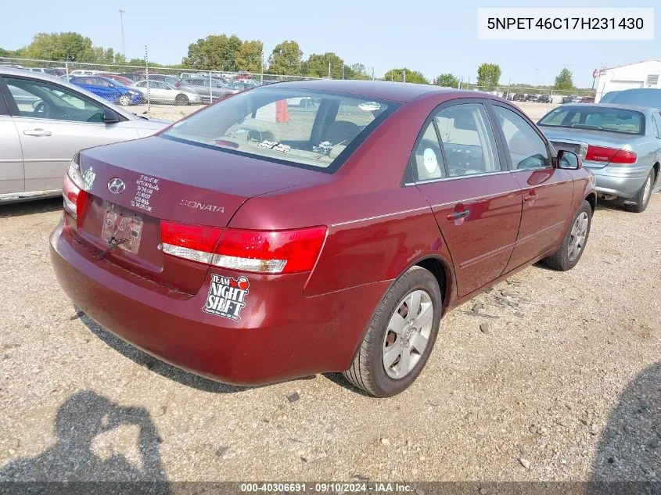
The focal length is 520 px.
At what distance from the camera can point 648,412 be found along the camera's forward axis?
2.78 meters

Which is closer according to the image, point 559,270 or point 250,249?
point 250,249

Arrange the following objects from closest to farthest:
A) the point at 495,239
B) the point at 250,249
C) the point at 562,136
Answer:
the point at 250,249
the point at 495,239
the point at 562,136

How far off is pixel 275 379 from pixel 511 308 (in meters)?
2.46

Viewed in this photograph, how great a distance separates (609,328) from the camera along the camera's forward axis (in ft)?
12.5

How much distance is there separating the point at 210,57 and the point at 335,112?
67.2m

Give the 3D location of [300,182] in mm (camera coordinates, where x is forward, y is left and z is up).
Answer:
(2188, 125, 272)

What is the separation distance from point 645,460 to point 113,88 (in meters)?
22.6

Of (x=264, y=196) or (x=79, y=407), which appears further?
(x=79, y=407)

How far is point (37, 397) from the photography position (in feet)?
8.44

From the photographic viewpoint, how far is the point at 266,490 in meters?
2.12

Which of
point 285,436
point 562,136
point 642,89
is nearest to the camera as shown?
point 285,436

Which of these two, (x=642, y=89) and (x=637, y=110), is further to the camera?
(x=642, y=89)

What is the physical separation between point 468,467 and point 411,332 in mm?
703

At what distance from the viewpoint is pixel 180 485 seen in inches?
83.0

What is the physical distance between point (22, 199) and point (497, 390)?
4.83 metres

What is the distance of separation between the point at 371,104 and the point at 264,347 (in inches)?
58.7

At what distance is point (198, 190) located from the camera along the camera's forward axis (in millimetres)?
2070

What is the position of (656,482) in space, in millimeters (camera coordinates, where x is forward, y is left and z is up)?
(2297, -1437, -1034)

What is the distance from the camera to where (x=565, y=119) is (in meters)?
7.91

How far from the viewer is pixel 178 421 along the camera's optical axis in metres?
2.48

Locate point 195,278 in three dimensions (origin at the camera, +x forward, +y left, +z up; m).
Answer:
(2.07, 0.53, -0.12)

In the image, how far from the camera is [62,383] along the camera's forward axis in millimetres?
2691
